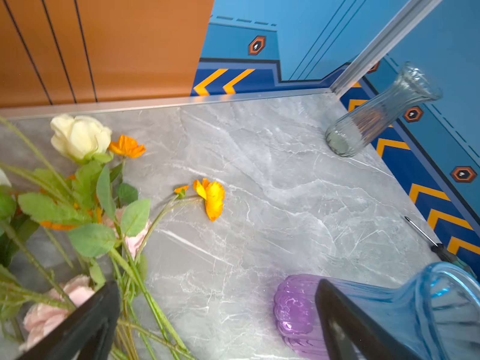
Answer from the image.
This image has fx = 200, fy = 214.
* **the pink bloom at pixel [44, 316] forward offset from the gripper tips along the tool axis:** 6 centimetres
* **the pink bloom at pixel [44, 316] vertical misalignment, end effector frame:** 12 centimetres down
* **the stem at pixel [49, 233] distance along gripper axis:** 15 centimetres
* **the stem at pixel [49, 233] offset left or right of the jaws:** 22 centimetres left
* **side offset from the fingertips to the orange bloom at pixel [211, 190]:** 1 centimetre left
* **the pink bloom at pixel [44, 316] left/right of gripper:** left
